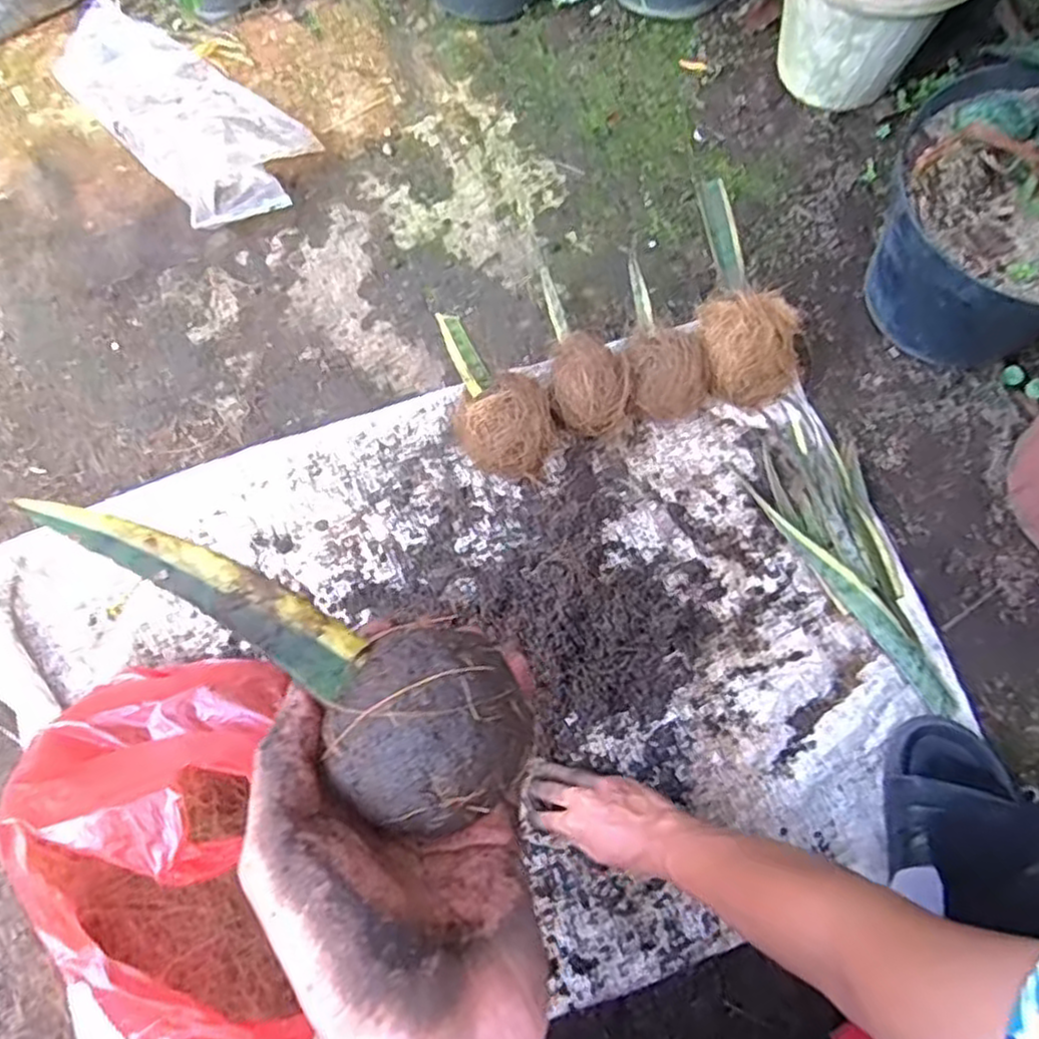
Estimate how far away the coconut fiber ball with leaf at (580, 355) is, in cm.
80.8
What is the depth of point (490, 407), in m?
0.71
